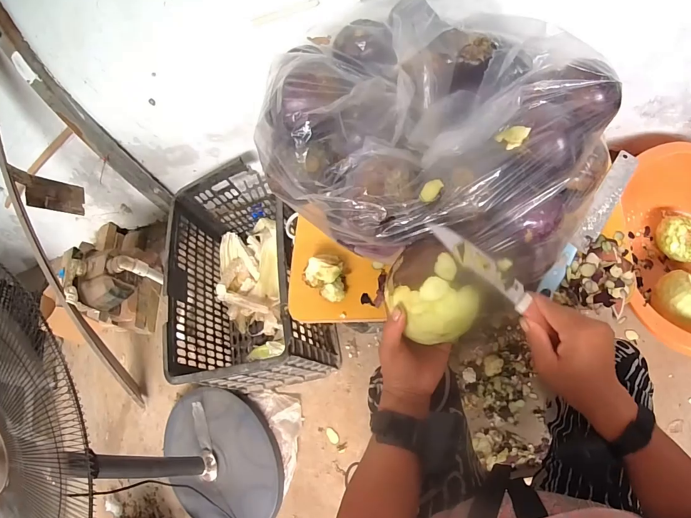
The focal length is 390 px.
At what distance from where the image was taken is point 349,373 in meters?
0.894

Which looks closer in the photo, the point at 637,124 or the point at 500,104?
the point at 500,104

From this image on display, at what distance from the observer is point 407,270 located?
1.267ft

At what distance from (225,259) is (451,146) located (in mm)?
818

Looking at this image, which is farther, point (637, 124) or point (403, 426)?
point (637, 124)

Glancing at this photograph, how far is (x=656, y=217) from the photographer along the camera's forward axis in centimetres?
73.1

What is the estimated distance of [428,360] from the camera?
1.347 feet

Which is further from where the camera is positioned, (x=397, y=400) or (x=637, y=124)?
(x=637, y=124)

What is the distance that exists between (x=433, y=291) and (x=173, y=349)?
64.4cm

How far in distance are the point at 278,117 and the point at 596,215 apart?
50.0cm

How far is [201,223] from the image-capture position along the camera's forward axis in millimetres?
1006

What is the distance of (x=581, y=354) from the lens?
0.885 feet

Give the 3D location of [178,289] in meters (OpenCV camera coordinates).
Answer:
(-0.402, 0.062, 0.845)

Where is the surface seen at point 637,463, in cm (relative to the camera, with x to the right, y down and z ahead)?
(24.8, 19.1, 23.5)

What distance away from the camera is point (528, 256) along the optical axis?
478 mm

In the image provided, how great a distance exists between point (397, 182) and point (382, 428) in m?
0.263

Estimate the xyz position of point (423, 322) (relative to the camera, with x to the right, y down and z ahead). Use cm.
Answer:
(7.6, 6.2, 37.0)

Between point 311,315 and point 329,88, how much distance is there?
371 mm

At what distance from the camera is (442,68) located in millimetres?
464

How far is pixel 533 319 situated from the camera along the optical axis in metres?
0.318

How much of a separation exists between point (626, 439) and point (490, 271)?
0.683ft
